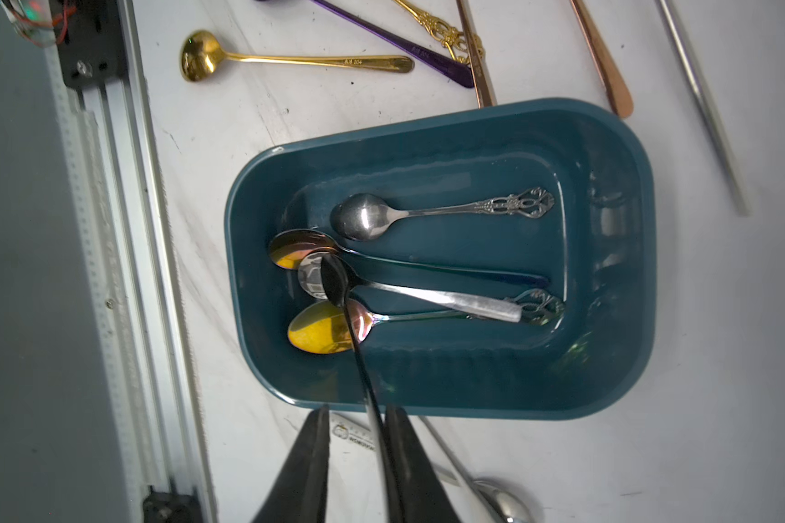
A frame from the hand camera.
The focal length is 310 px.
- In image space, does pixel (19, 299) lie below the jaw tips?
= no
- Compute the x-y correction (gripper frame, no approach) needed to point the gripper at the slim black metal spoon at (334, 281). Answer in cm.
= 1.9 to the left / 4.1 down
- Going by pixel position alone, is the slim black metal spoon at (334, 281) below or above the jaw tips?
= above
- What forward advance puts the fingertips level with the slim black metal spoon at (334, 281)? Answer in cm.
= 14.4
